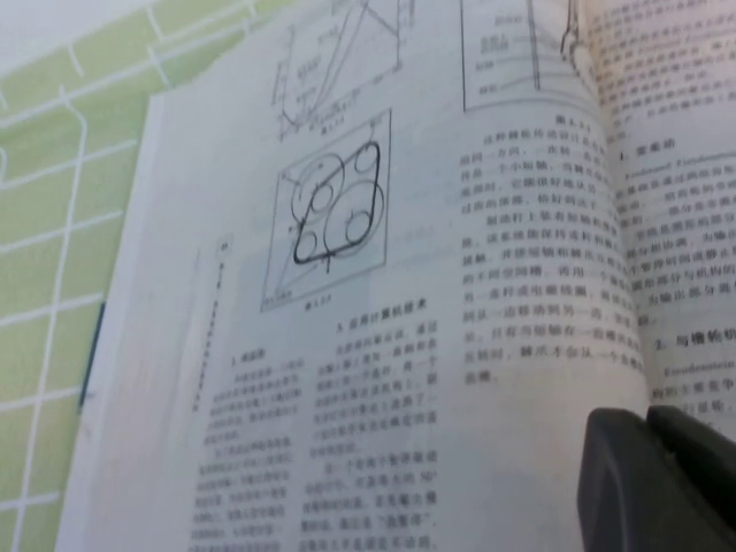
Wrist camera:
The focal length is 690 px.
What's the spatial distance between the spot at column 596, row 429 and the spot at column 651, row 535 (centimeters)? That's roughly 3.2 centimeters.
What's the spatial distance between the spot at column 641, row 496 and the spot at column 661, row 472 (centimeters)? That's roughly 0.8 centimeters.
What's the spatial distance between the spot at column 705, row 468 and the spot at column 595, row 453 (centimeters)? That's roughly 1.8 centimeters.
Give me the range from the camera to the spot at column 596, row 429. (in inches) 4.2 inches or so.
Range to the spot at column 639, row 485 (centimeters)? Its depth is about 8.5 centimeters.
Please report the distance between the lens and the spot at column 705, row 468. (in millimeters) Roughly 90 millimeters from the viewpoint.
